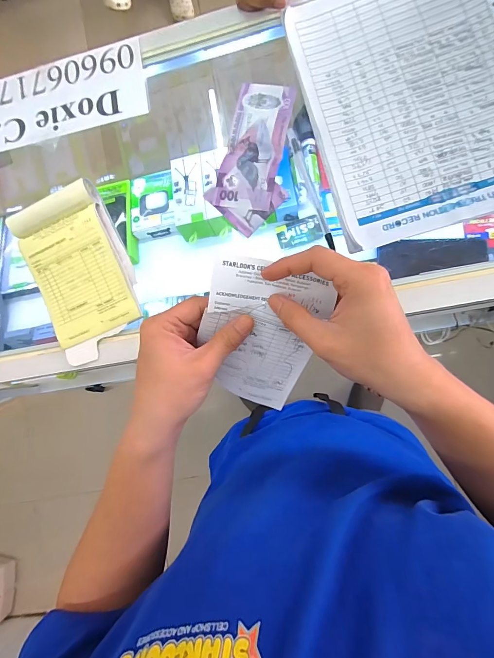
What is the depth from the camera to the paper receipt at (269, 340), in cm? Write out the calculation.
Edges: (269, 262), (233, 394)
Actual span across the view ~ 12.7 cm
Apparent span = sqrt((269 - 233)**2 + (394 - 262)**2) = 137 px
Focal length ~ 340 px
Depth = focal length * actual span / apparent span = 340 * 12.7 / 137 = 31.5 cm
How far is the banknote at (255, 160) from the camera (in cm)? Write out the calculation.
Edges: (283, 85), (234, 228)
Actual span across the view ~ 17.1 cm
Apparent span = sqrt((283 - 234)**2 + (228 - 85)**2) = 151 px
Depth = focal length * actual span / apparent span = 340 * 17.1 / 151 = 38.5 cm
